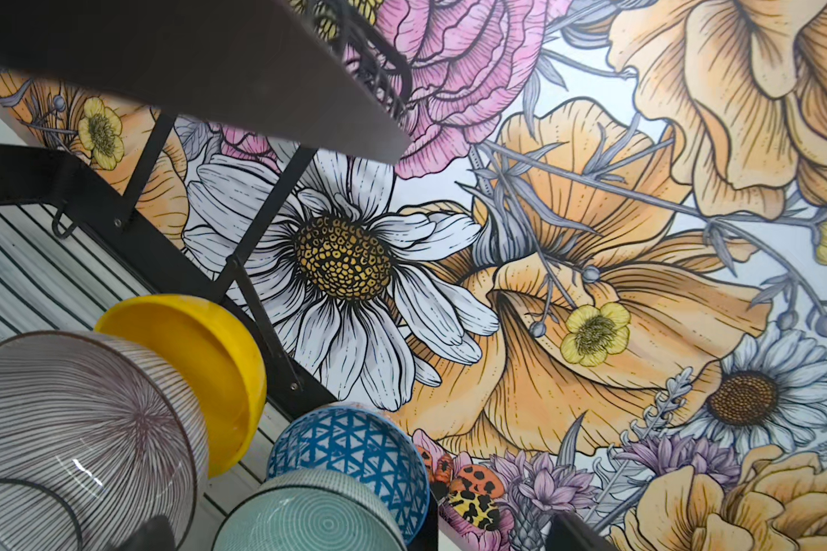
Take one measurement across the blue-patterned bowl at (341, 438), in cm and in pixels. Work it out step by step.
Real size ≈ 10.8 cm
Edge pixels: (286, 428), (428, 495)
Size in pixels = √((428 - 286)² + (495 - 428)²) = 157 px
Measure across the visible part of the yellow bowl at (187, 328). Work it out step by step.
Real size ≈ 9.3 cm
Edge pixels: (145, 296), (254, 435)
Size in pixels = √((254 - 145)² + (435 - 296)²) = 177 px
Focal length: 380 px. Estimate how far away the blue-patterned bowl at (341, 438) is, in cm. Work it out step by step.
Distance = focal length × real size / size in pixels = 380 × 10.8 / 157 = 26.1 cm
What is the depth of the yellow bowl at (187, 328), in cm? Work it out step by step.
Distance = focal length × real size / size in pixels = 380 × 9.3 / 177 = 20.0 cm
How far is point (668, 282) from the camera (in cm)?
33.4
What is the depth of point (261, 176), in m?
0.380
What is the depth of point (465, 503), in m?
0.448
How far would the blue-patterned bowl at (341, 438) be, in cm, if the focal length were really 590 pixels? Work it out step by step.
Distance = focal length × real size / size in pixels = 590 × 10.8 / 157 = 40.6 cm
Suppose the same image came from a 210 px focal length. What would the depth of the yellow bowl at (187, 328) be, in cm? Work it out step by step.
Distance = focal length × real size / size in pixels = 210 × 9.3 / 177 = 11.0 cm
